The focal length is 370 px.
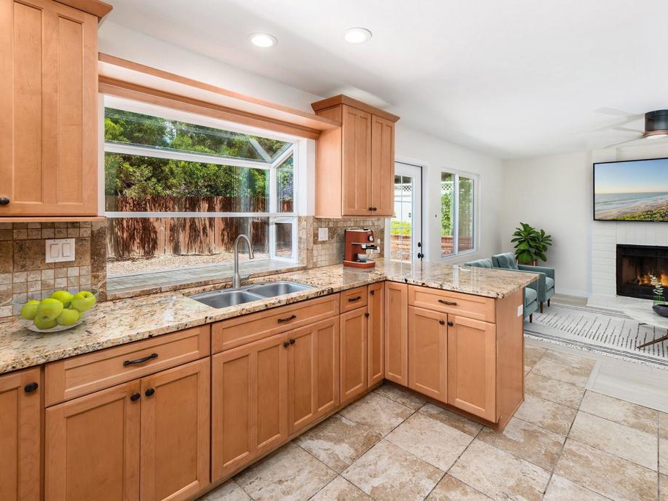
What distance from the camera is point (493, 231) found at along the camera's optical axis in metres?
6.53

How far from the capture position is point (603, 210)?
5.67 m

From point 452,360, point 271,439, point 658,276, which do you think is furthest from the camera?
point 658,276

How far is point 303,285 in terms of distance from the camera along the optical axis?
2.52 m

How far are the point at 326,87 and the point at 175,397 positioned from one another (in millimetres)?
2480

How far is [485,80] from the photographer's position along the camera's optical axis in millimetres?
2889

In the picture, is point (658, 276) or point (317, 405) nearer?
point (317, 405)

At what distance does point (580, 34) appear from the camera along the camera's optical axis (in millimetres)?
2198

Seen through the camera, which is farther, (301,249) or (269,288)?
(301,249)

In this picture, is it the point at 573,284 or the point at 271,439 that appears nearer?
the point at 271,439

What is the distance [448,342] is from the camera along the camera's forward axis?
242 cm

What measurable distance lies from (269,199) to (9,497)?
227 centimetres

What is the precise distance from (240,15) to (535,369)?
3.49 m

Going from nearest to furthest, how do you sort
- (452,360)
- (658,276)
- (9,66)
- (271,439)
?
(9,66), (271,439), (452,360), (658,276)

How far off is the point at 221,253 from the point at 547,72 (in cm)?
278

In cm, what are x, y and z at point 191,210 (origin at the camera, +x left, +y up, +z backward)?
(98, 28, -250)

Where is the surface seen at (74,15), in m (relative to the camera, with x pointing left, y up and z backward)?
(1.11, 1.00, -1.55)

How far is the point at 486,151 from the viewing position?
5870 millimetres

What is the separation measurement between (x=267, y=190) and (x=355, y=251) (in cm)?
91

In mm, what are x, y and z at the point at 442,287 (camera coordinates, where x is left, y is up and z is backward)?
(-706, -244, -2408)

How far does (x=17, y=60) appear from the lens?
142 centimetres

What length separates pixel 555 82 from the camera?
2.95 metres

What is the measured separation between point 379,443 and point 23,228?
86.4 inches
